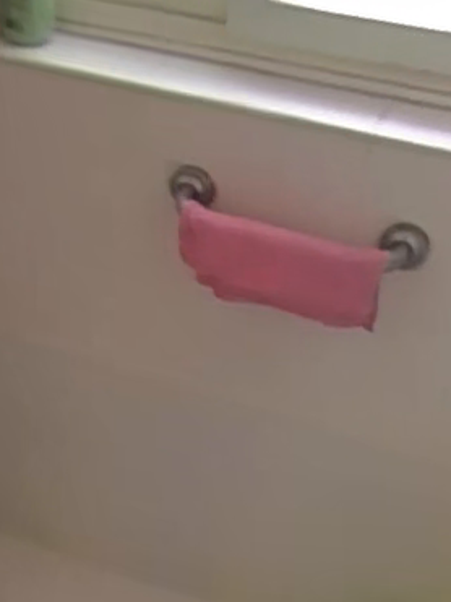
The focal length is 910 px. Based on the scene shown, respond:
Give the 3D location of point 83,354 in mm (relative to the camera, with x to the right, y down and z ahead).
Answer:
(-255, 96, 1625)

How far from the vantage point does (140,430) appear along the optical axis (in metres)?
1.660

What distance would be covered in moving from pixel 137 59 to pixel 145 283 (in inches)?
13.70

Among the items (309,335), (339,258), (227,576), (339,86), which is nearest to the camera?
(339,258)

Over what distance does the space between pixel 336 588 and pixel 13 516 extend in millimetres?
659

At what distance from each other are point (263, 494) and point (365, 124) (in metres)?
0.733

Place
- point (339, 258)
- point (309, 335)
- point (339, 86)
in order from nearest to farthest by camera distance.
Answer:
point (339, 258), point (339, 86), point (309, 335)

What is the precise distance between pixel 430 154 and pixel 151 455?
825 millimetres

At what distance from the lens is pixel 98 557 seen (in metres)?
1.767

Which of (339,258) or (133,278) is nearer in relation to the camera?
(339,258)

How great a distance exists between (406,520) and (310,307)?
1.714ft

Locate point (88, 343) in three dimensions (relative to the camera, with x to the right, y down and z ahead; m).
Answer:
(-0.243, 0.075, 1.610)

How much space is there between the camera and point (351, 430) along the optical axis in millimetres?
1462

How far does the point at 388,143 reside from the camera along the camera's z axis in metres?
1.113

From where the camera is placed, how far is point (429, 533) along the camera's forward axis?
1470mm

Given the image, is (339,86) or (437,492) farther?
(437,492)

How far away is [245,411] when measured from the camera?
5.086 feet

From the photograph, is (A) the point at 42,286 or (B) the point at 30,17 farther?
(A) the point at 42,286

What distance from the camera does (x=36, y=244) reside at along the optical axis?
153.0cm

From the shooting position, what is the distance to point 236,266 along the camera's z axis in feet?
3.810

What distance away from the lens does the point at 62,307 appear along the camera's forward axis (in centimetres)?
158.9

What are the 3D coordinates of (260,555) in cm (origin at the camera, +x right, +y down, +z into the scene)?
(6.5, 47.3, 166.4)

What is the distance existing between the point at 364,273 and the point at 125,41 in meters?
0.543
